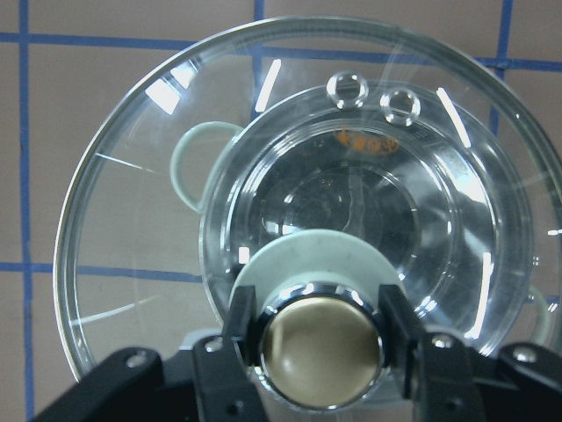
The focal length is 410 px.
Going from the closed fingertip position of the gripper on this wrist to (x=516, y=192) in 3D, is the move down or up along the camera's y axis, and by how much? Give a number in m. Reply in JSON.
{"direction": "up", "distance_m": 0.046}

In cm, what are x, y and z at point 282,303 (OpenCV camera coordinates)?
(-0.2, 3.0, 12.9)

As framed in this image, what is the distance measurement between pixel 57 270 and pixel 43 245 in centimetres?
29.3

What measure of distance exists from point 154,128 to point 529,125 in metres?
0.162

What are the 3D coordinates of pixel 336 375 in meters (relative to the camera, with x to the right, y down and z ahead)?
(0.015, 0.052, 0.128)

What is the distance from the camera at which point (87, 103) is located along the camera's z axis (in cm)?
41.8

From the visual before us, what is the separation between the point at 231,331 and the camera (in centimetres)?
11.8

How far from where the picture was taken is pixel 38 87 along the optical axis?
41.8cm

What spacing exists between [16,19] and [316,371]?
46.8 centimetres

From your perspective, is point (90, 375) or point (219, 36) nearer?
point (90, 375)

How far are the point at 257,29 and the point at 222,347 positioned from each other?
4.95 inches

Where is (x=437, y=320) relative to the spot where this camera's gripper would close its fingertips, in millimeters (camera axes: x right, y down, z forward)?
(66, 19, 54)

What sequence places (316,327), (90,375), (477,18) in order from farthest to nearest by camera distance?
(477,18)
(316,327)
(90,375)

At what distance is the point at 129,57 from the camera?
16.24 inches

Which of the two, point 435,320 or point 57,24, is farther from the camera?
point 57,24

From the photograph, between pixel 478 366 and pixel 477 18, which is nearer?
pixel 478 366

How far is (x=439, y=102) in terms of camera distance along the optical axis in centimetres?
17.5

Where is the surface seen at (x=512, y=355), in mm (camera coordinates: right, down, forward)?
(55, 36, 101)

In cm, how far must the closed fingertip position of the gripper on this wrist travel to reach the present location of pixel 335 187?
6.5

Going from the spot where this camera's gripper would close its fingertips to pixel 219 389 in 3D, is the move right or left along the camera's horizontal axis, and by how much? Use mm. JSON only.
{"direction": "left", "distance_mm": 26}

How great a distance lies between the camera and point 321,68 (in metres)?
0.405

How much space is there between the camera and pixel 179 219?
424 millimetres

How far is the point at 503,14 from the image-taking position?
39.9 centimetres

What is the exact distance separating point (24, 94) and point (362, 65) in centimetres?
34.5

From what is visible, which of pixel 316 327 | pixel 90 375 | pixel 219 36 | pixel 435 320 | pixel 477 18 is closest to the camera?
pixel 90 375

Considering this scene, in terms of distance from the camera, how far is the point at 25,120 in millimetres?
422
